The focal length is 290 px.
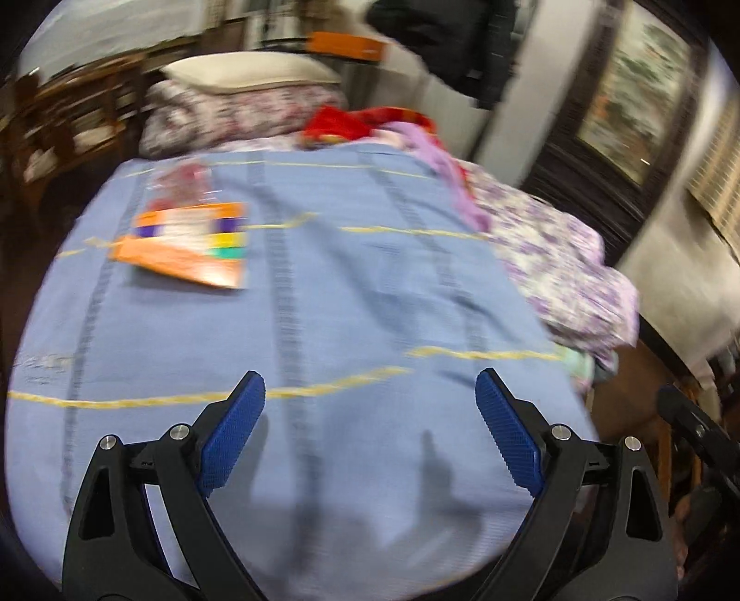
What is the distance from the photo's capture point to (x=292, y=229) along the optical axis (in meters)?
0.243

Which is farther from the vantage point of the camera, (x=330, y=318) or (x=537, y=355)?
(x=537, y=355)

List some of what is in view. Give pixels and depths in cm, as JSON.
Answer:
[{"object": "crinkly orange snack wrapper", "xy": [185, 249], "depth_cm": 17.0}, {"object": "woven blue blanket", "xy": [347, 300], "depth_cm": 20.5}]

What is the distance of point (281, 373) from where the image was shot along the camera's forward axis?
6.23 inches

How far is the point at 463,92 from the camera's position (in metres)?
0.793

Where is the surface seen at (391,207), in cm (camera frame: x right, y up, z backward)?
(2.3, 9.7, -30.6)

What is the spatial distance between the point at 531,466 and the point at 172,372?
183 millimetres

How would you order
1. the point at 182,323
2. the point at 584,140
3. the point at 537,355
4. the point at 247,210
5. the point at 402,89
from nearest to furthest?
the point at 182,323 → the point at 537,355 → the point at 247,210 → the point at 584,140 → the point at 402,89

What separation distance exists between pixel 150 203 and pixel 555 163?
1.262 meters

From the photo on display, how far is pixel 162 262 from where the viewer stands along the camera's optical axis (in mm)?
161

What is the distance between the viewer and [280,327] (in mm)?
178

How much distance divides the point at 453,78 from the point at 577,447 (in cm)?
105.9

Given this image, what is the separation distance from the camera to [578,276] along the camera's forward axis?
1.660 ft

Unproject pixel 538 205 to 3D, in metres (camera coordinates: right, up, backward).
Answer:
(0.581, 0.311, -0.833)

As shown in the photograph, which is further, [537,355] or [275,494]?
[537,355]

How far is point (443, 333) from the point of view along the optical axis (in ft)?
0.665

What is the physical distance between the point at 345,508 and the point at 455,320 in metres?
0.154

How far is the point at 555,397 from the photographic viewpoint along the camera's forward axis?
0.188 meters
